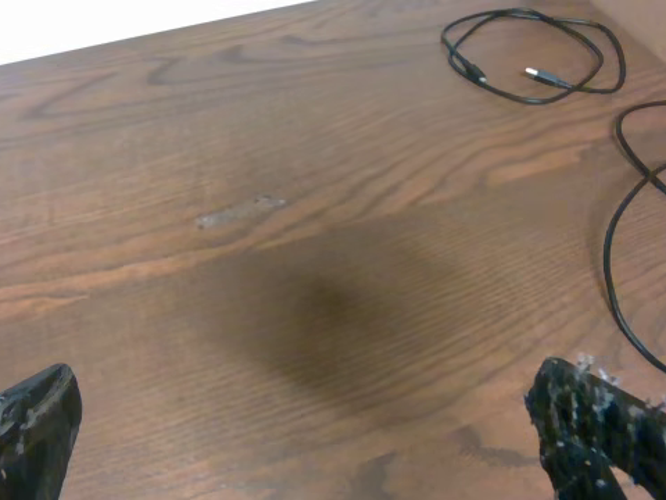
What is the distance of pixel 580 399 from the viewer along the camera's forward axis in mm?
83

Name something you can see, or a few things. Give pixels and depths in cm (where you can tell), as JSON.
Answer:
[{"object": "pale scuff", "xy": [242, 210], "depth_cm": 40.2}, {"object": "thin black cable", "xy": [547, 78]}]

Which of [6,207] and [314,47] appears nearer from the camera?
[6,207]

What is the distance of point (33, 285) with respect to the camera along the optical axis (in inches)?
13.92

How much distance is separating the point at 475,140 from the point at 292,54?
23.3 cm

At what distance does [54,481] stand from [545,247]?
0.39 meters

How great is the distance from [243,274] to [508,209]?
0.24 metres

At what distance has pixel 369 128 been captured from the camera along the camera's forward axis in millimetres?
462

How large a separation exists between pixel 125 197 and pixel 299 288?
0.616 ft

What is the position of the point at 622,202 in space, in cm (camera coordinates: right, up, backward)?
(23.7, 3.9, -38.8)

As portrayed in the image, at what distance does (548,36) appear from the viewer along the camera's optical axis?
21.82 inches

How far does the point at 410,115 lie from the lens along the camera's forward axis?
0.47 meters

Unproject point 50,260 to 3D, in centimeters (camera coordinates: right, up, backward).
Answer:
(-24.3, -0.9, -36.7)

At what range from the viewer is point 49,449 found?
0.08m

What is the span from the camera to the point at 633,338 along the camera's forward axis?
1.150 ft

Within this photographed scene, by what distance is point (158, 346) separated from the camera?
1.090 ft

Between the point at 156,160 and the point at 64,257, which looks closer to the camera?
the point at 64,257

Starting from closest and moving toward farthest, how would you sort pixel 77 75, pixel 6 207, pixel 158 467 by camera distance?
pixel 158 467 < pixel 6 207 < pixel 77 75
